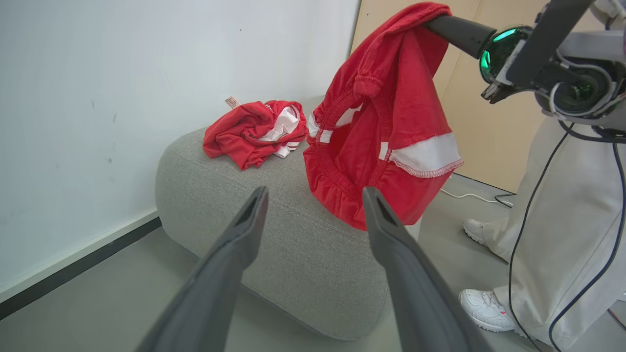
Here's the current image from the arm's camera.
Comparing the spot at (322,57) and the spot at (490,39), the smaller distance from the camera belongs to the spot at (490,39).
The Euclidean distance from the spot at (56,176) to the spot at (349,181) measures 22 in.
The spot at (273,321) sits 22 in from the camera.
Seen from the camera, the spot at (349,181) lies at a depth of 13 in.
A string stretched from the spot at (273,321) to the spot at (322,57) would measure 48 in.
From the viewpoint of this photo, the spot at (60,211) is 18 in away.
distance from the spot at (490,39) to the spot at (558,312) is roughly 25 in
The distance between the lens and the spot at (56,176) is 17 in.
